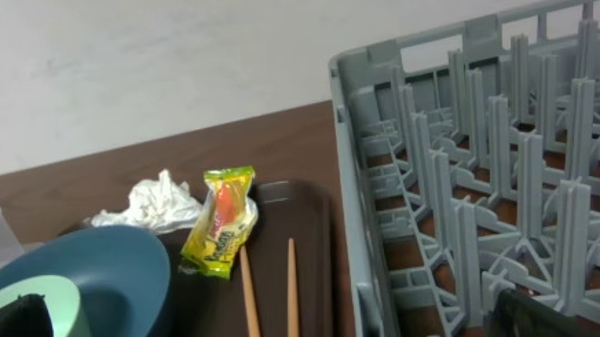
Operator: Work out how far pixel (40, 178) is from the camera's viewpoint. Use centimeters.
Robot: I'd estimate 63.5 centimeters.
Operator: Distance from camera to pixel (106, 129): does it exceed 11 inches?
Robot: Yes.
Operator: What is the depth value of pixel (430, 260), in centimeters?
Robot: 30.7 centimeters from the camera.
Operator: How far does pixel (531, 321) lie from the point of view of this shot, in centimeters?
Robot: Somewhere near 8.7 centimeters.
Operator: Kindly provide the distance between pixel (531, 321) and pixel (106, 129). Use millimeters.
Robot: approx 655 millimeters
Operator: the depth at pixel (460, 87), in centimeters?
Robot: Around 45.3 centimeters.
